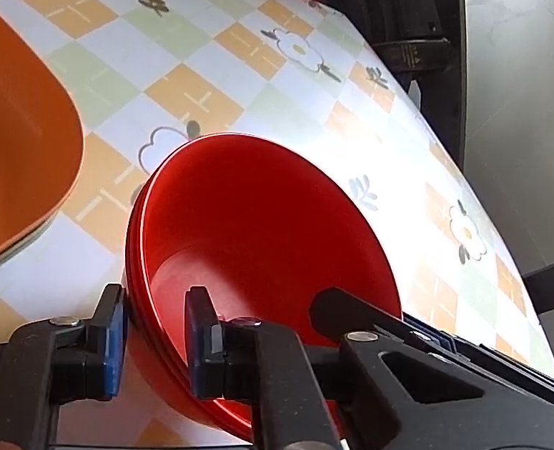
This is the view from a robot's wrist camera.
Q: The point at (195, 70) vs the point at (307, 35): is the first one nearer the camera? Answer yes or no.
A: yes
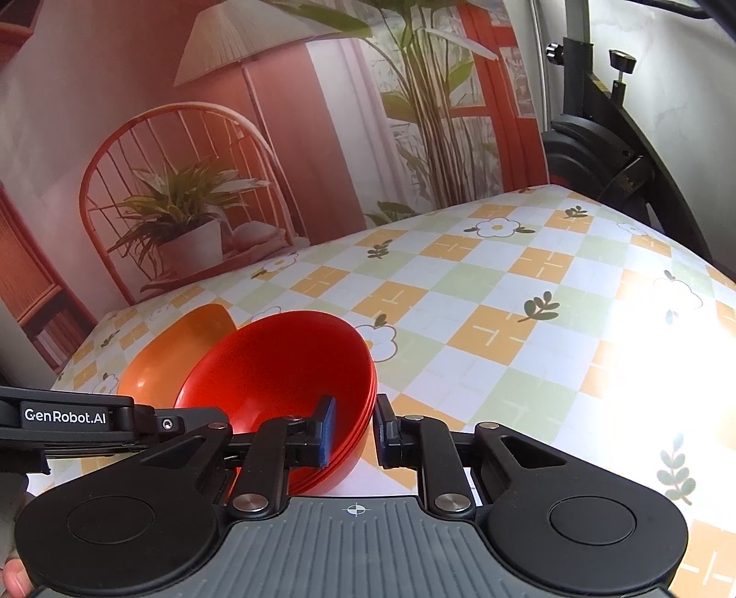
Q: The point at (568, 293) vs the point at (103, 257): is the first one nearer the camera? Answer yes or no.
A: yes
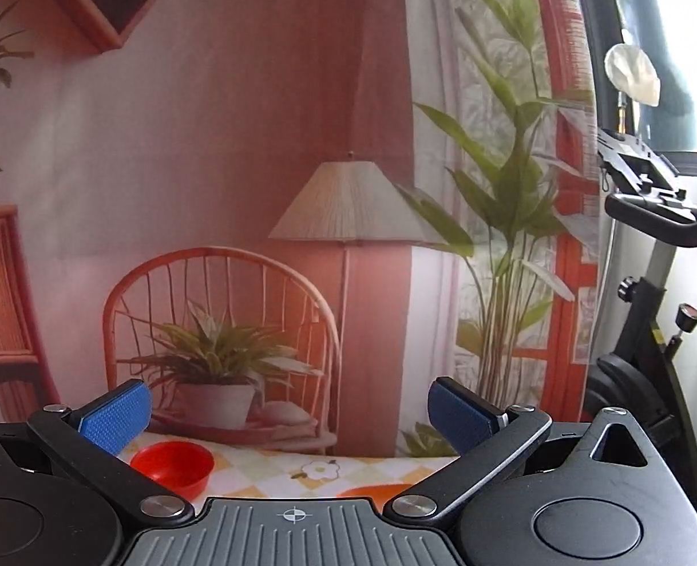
Q: The point at (66, 475) vs the point at (331, 35): is the first one nearer the camera? Answer yes or no.
A: yes
